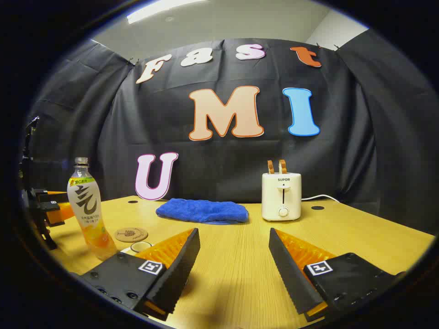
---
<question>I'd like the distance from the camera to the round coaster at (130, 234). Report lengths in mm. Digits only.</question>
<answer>291</answer>
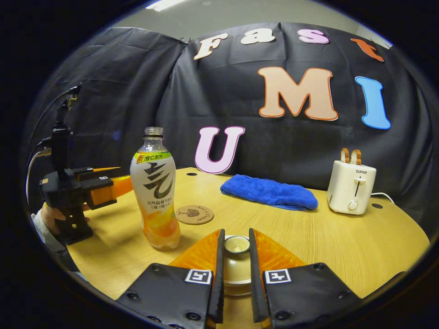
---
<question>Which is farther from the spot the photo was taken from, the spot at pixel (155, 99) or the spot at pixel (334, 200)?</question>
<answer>spot at pixel (155, 99)</answer>
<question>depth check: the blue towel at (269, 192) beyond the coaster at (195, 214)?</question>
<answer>Yes.</answer>
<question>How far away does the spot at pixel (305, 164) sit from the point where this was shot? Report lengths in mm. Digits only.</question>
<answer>587</answer>
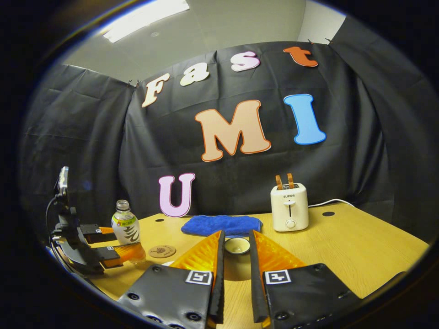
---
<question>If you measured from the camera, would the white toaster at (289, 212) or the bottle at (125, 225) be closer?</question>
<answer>bottle</answer>
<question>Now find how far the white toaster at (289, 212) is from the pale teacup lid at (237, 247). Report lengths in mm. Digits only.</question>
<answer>363</answer>
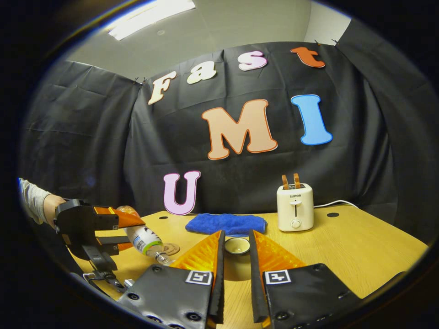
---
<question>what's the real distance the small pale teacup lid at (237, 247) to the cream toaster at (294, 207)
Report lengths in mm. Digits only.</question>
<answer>363</answer>
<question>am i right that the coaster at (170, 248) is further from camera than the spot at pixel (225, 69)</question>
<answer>No.</answer>
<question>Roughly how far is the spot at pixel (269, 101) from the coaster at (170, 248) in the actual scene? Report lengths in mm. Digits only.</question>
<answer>913</answer>
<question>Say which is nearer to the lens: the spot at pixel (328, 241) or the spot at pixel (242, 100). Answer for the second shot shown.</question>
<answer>spot at pixel (328, 241)</answer>
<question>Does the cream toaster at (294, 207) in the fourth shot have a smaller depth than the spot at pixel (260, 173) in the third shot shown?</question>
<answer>Yes.</answer>
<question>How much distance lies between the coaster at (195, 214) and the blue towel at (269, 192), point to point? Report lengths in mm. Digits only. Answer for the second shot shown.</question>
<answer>259</answer>
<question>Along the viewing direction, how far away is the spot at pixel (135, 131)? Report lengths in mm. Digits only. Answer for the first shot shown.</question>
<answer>846</answer>
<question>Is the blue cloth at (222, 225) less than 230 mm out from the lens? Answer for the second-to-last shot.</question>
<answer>No.</answer>
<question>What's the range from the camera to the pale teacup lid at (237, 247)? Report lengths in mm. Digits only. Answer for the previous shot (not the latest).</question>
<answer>122</answer>
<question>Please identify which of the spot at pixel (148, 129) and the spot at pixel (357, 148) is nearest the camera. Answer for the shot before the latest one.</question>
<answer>spot at pixel (357, 148)</answer>
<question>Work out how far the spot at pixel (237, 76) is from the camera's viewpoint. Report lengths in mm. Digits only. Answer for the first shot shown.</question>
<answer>751</answer>
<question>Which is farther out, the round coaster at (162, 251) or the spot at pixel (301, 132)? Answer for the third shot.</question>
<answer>spot at pixel (301, 132)</answer>
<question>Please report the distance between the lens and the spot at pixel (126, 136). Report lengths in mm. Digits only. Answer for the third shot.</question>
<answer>1093</answer>
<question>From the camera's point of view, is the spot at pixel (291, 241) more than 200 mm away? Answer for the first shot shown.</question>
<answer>No.</answer>
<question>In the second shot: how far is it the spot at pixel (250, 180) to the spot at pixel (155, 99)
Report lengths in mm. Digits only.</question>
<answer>964</answer>
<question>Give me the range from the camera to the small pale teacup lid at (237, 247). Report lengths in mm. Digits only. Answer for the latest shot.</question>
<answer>122</answer>
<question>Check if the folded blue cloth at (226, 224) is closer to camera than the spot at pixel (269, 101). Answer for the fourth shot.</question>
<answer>Yes.</answer>
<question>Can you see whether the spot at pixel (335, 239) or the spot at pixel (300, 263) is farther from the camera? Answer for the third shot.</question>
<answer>spot at pixel (335, 239)</answer>
